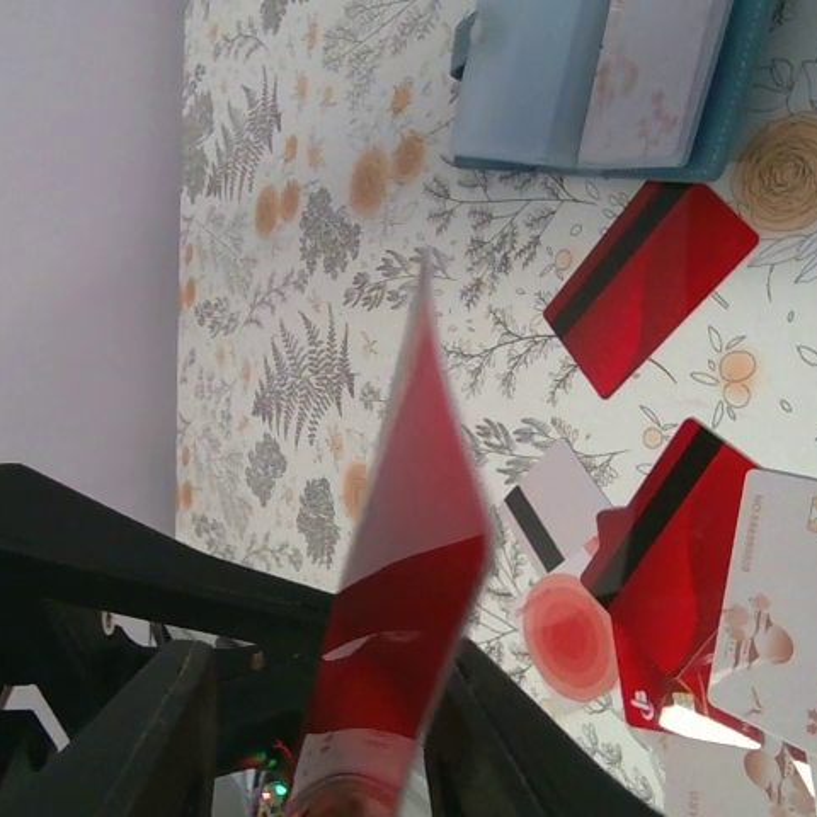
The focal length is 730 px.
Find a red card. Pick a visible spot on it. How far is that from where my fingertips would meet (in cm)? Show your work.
Where the fingertips would meet: pixel (329, 675), depth ≈ 9.5 cm
Red card: pixel (679, 239), depth ≈ 27.5 cm
Forward = object depth - fingertip depth = 27.5 - 9.5 = 18.0 cm
Right of the fingertips ≈ 13.6 cm
Down from the fingertips ≈ -10.1 cm
Straight-line distance = sqrt(forward^2 + right^2 + down^2) = sqrt(18.0^2 + 13.6^2 + (-10.1)^2) = 24.7 cm
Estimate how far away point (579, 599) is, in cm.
31.5
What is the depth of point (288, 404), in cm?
55.3
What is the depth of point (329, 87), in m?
0.499
